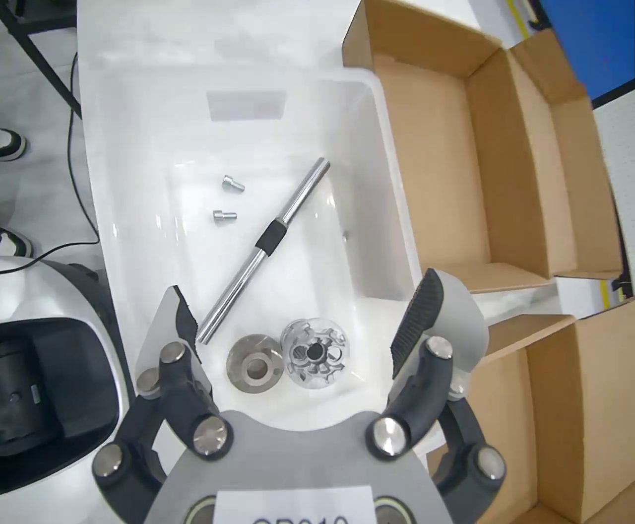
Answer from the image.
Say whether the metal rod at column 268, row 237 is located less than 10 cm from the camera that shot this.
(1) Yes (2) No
2
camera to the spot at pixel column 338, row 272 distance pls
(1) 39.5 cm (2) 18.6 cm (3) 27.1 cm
3
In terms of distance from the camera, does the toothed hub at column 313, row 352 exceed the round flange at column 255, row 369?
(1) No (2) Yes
1
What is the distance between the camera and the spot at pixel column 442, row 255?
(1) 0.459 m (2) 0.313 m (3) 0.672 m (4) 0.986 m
2
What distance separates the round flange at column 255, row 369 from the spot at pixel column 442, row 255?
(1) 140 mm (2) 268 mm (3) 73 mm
2
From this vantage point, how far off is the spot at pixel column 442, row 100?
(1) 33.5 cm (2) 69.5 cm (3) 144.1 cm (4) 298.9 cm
1
